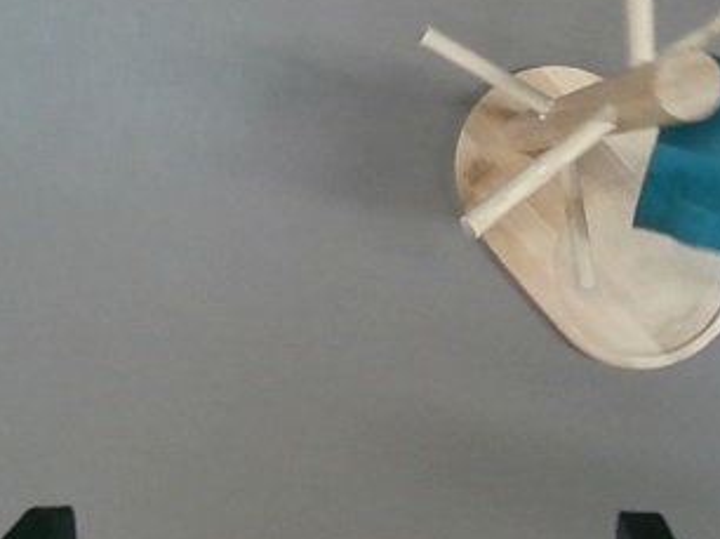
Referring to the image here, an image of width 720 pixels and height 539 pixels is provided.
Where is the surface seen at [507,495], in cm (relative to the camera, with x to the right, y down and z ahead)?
(9.8, 14.8, 60.6)

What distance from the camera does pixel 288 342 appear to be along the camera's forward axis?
0.594 meters

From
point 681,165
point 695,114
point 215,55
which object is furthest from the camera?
point 215,55

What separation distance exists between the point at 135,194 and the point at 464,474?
0.916 feet

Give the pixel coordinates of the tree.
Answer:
(620, 293)

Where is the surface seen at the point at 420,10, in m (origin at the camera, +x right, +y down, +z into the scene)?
(0.039, -0.167, 0.578)

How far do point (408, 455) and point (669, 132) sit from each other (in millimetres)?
318

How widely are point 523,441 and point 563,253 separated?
127 millimetres

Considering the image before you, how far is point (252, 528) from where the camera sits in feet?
1.979

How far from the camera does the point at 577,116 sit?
377mm

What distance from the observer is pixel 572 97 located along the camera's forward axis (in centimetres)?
41.3

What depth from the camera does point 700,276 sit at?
589 millimetres

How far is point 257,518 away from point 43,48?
32.9 centimetres

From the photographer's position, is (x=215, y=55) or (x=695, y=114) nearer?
(x=695, y=114)

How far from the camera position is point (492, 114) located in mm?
578

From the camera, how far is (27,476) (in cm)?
59.7

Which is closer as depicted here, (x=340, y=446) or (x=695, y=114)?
(x=695, y=114)

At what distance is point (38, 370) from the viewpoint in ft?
1.940
